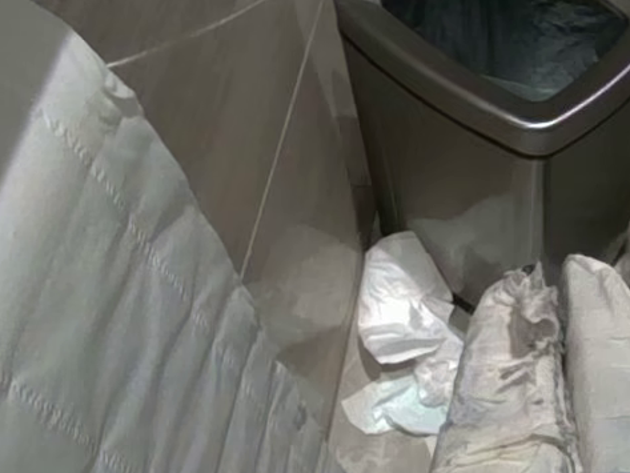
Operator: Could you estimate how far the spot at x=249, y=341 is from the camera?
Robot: about 313 millimetres
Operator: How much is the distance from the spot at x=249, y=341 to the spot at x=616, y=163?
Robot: about 464 millimetres
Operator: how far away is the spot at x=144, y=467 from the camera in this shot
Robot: about 248 millimetres
